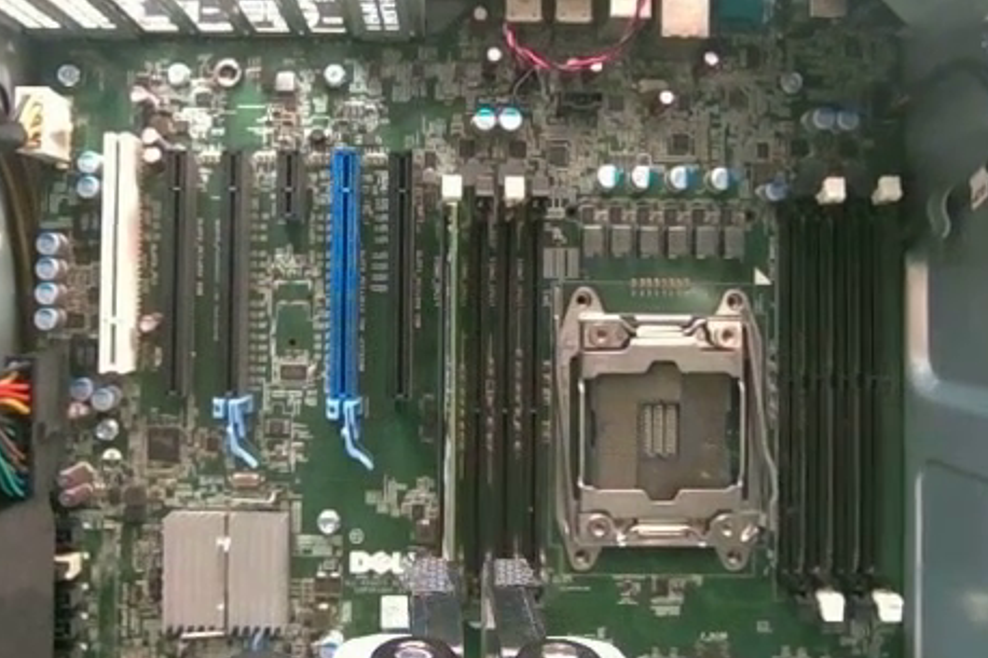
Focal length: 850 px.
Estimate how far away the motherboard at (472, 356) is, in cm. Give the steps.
Physical size ≈ 30.5 cm
Edges: (72, 360), (894, 353)
Size in the image = √((894 − 72)² + (360 − 353)²) = 822 px
Depth = focal length × physical size / size in the image = 850 × 30.5 / 822 = 31.5 cm
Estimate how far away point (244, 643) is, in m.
0.311
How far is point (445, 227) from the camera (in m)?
0.315
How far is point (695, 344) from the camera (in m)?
0.309
